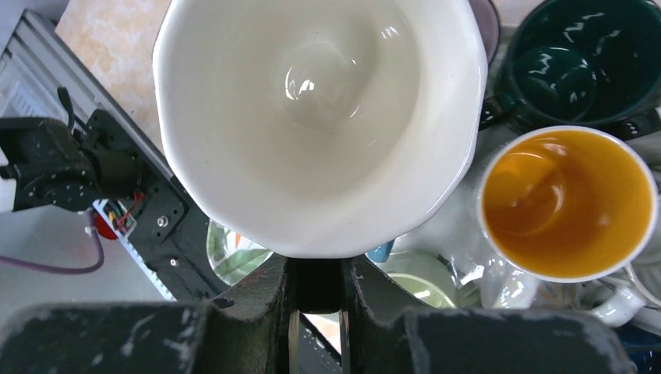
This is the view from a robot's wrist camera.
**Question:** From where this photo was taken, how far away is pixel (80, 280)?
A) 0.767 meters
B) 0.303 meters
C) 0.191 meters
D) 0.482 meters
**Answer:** D

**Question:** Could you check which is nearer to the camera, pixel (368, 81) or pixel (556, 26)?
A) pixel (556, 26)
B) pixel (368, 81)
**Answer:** B

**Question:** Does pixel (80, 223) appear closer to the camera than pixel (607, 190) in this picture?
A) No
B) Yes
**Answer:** A

